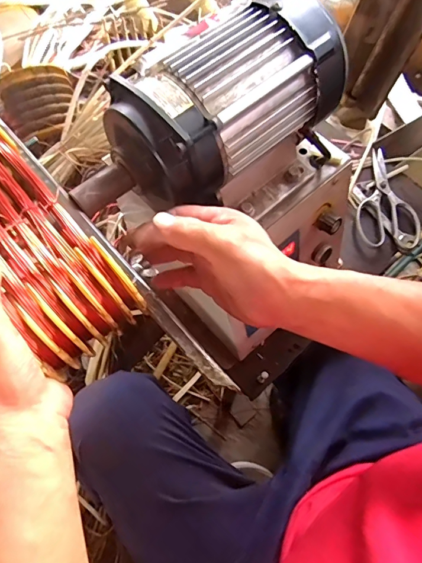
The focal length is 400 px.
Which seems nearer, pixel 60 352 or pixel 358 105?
pixel 60 352

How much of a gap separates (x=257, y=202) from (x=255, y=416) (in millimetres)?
815

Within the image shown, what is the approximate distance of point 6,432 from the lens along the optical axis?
24.2cm

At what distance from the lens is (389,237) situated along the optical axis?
656 millimetres

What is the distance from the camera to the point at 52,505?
251mm

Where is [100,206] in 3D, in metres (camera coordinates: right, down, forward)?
(-0.095, -0.065, 0.347)

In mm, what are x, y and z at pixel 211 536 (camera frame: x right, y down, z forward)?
(1, 272, 437)

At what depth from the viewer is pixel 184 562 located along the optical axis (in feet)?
1.373

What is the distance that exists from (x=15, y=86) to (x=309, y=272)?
58.5cm

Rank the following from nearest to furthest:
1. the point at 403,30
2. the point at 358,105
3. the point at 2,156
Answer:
the point at 2,156 < the point at 403,30 < the point at 358,105

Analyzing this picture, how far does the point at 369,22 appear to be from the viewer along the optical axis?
92.0 centimetres

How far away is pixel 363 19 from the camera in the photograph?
91.6 centimetres

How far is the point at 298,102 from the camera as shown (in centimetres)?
37.1

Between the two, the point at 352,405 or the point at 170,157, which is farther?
the point at 352,405

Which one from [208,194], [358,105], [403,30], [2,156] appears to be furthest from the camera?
[358,105]

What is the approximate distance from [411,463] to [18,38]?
92.9cm

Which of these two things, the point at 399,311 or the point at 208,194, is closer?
the point at 399,311

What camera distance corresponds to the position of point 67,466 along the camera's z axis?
0.879ft

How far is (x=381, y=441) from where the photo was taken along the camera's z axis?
541 millimetres

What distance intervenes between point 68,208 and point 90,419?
23.7 centimetres

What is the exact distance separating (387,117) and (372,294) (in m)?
0.912

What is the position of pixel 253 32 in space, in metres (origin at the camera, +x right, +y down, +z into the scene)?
(0.037, -0.220, 0.353)

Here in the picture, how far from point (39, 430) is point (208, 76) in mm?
289
